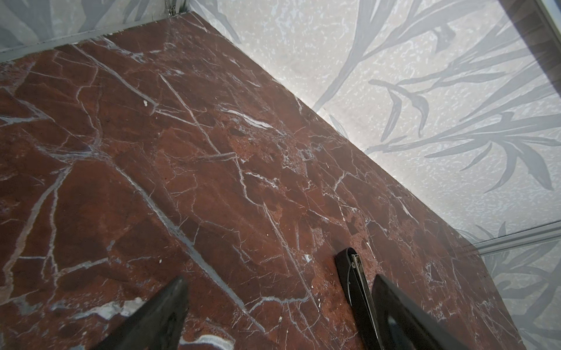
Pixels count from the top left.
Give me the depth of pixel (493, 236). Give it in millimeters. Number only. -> 715
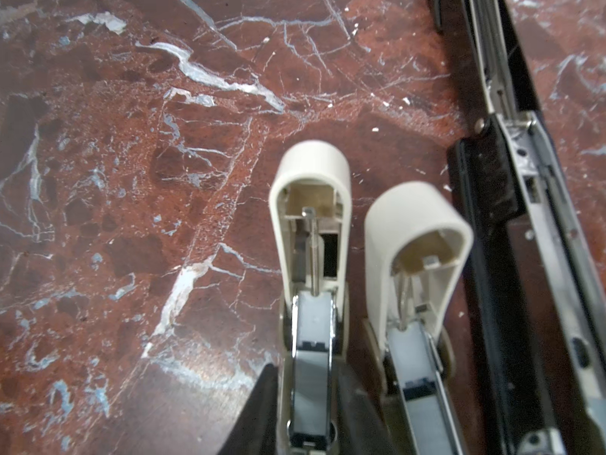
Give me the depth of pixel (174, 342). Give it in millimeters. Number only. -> 125
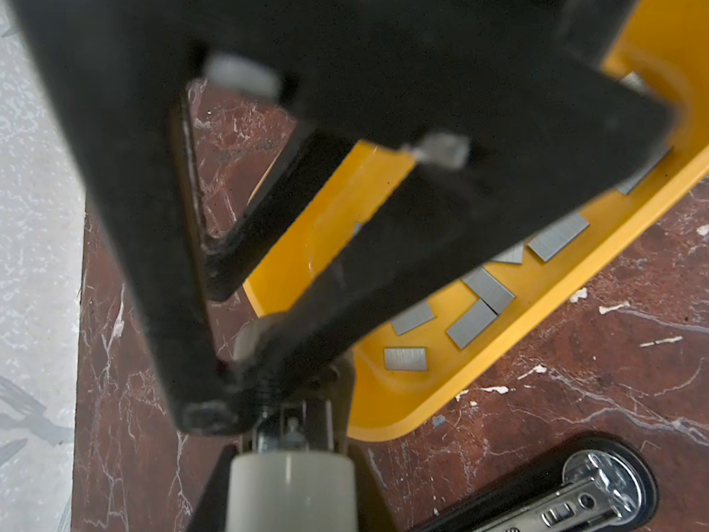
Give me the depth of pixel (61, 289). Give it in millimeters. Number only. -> 526
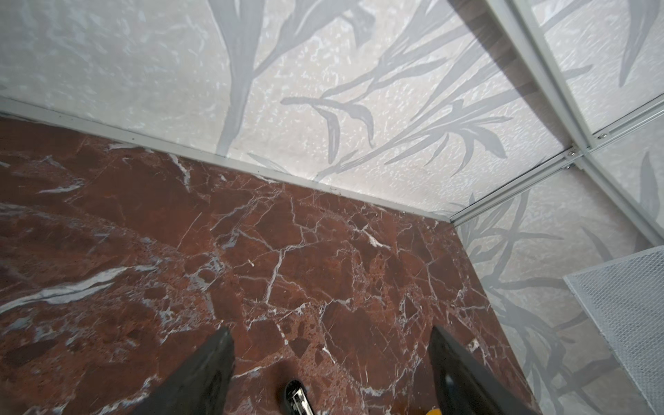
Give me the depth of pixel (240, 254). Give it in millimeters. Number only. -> 338
